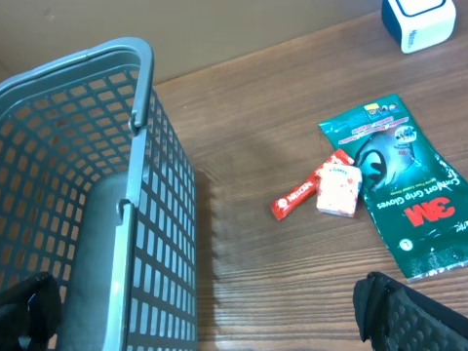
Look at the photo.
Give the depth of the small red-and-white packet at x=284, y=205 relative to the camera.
The z-distance from the camera to the small red-and-white packet at x=284, y=205 is 51.4 cm.
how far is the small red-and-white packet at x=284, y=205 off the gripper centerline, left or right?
Seen from the wrist camera, the small red-and-white packet at x=284, y=205 is offset from the fingertips by 11.6 cm to the right.
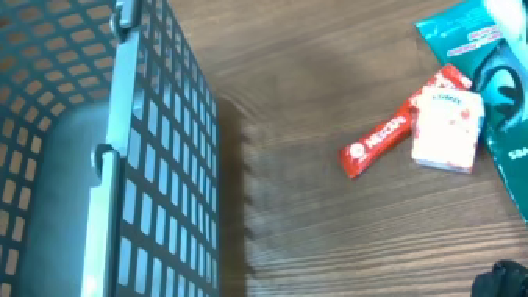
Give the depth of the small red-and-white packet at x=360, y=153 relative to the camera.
The z-distance from the camera to the small red-and-white packet at x=360, y=153 is 51.4 cm.
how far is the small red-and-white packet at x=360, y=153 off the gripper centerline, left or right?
Seen from the wrist camera, the small red-and-white packet at x=360, y=153 is offset from the fingertips by 11.6 cm to the right.
